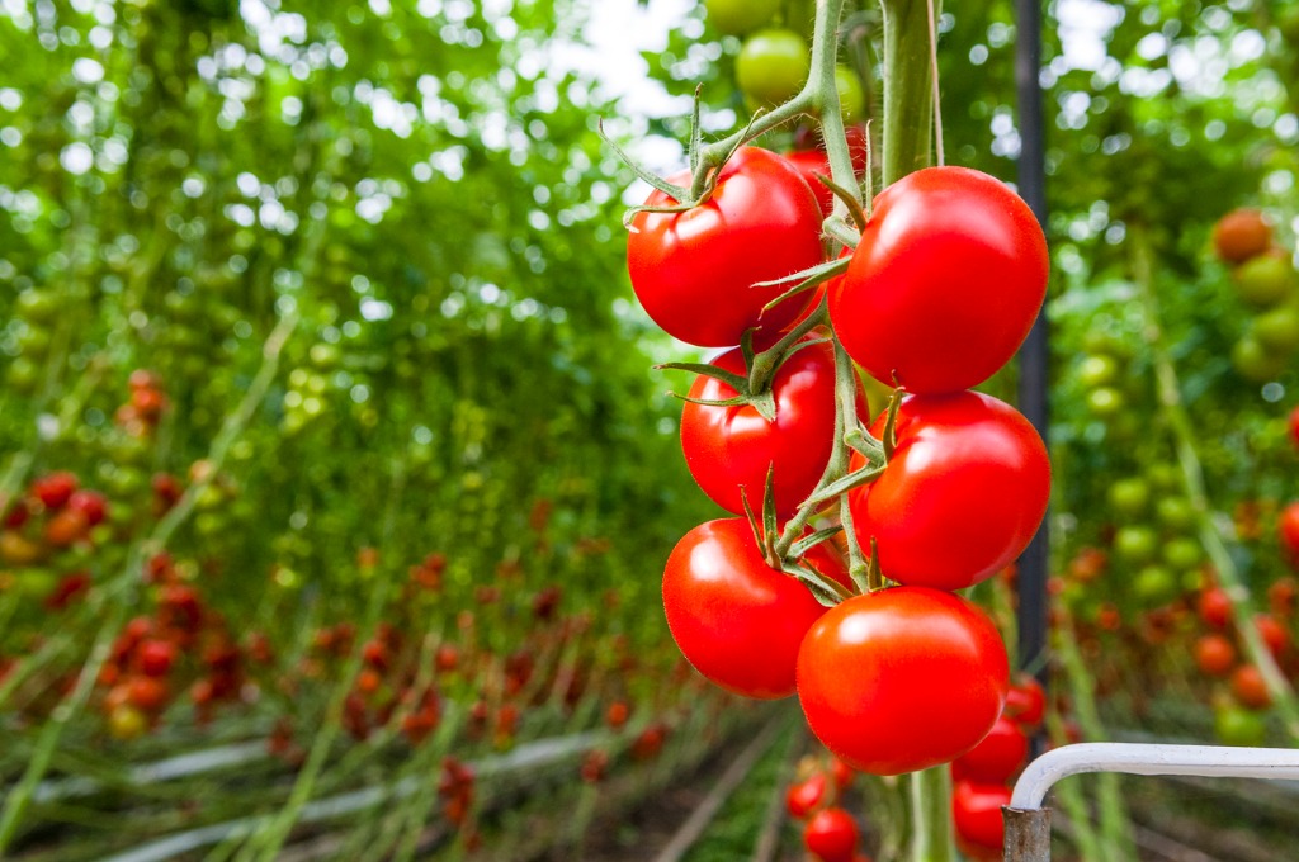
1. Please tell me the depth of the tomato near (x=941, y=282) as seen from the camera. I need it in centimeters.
32.5 centimeters
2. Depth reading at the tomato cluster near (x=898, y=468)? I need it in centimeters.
34.0 centimeters
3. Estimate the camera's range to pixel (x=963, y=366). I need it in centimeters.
33.5 centimeters
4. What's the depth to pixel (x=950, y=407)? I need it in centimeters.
35.1 centimeters
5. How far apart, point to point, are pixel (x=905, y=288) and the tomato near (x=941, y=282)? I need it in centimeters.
1.4 centimeters
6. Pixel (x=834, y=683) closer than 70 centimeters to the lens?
yes
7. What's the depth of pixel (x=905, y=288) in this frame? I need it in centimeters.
32.0 centimeters
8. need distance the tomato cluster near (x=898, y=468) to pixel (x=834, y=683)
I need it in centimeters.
6.9 centimeters
